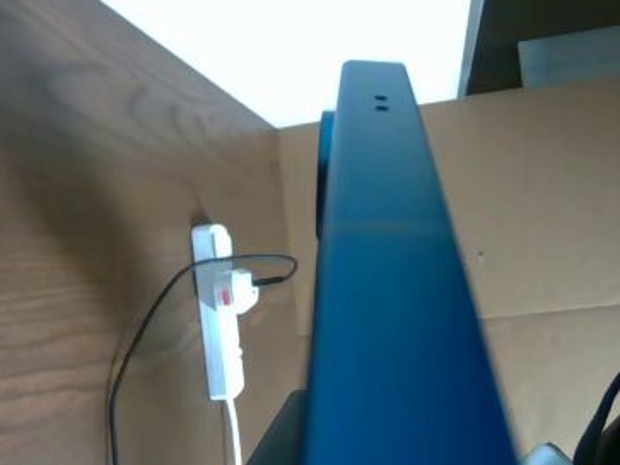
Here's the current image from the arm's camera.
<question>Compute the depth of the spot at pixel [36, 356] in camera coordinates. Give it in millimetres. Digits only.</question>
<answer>398</answer>
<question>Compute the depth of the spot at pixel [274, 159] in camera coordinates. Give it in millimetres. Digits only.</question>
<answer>1062</answer>
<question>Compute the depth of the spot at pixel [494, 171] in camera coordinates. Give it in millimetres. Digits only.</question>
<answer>986</answer>
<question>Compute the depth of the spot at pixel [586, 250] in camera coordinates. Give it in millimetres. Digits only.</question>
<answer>937</answer>
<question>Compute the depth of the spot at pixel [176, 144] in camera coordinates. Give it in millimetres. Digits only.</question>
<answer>656</answer>
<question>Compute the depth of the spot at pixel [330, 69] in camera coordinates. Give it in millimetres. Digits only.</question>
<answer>802</answer>
